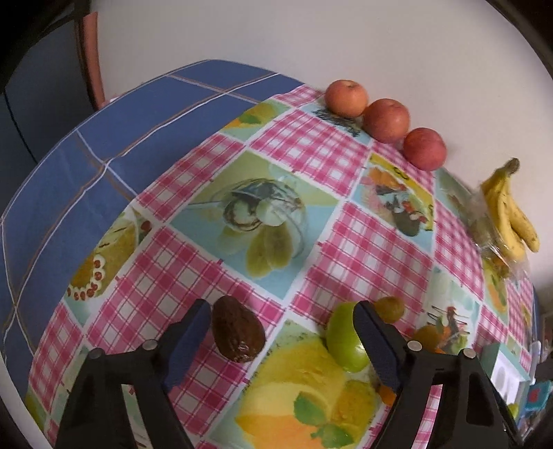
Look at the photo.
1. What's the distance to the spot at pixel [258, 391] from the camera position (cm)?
12.1
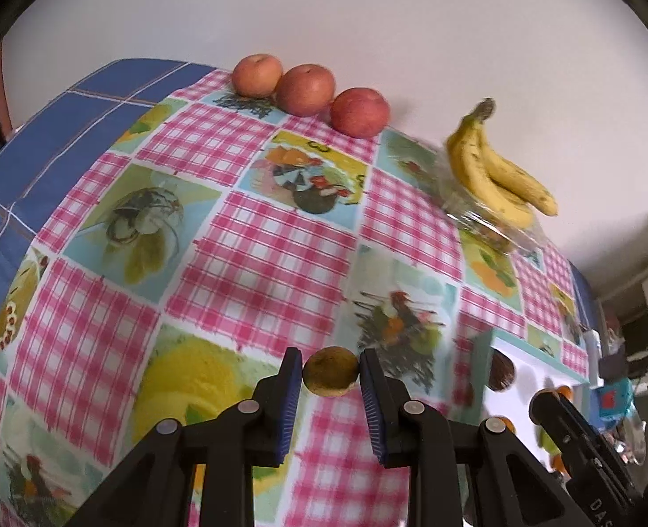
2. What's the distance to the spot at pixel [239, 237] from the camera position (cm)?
21.3
